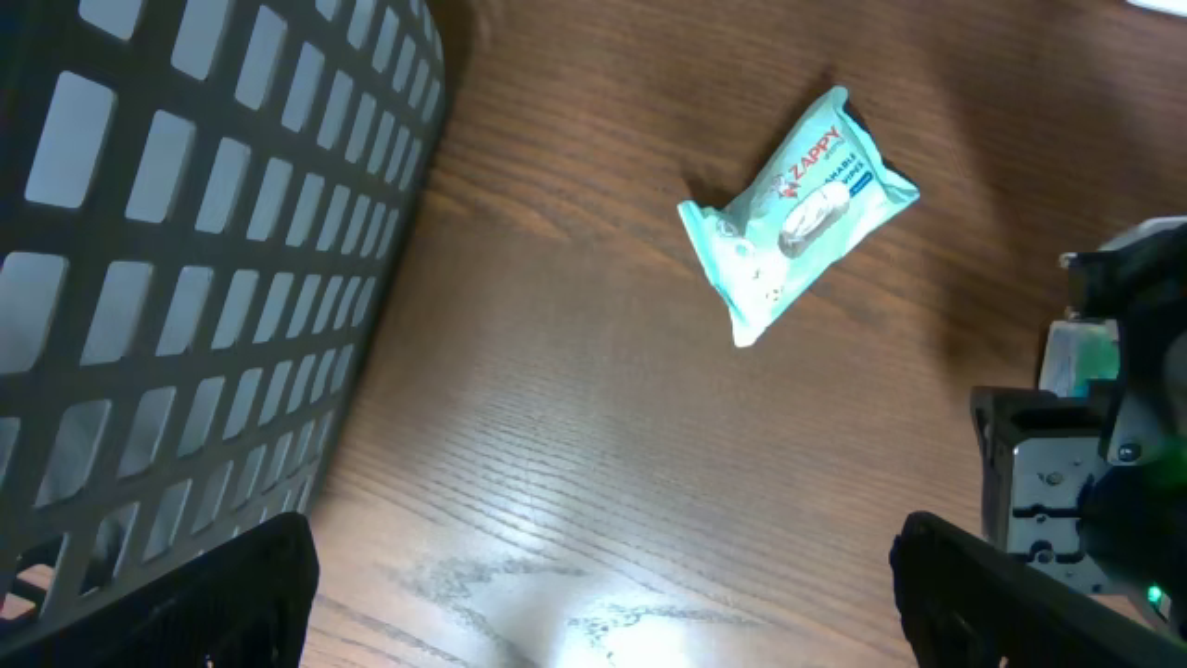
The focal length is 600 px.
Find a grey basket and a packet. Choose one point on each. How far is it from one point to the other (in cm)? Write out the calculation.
Grey basket: pixel (219, 123), depth ≈ 15.7 cm
Packet: pixel (826, 193), depth ≈ 29.7 cm
Offset in the image plane ≈ 21.3 cm
Depth offset = 29.7 − 15.7 = 14.0 cm
Straight-line distance = √(offset in the image plane² + depth offset²) = √(21.3² + 14.0²) = 25.5 cm
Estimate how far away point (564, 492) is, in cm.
35.2
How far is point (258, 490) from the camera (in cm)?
27.1
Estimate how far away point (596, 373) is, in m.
0.35
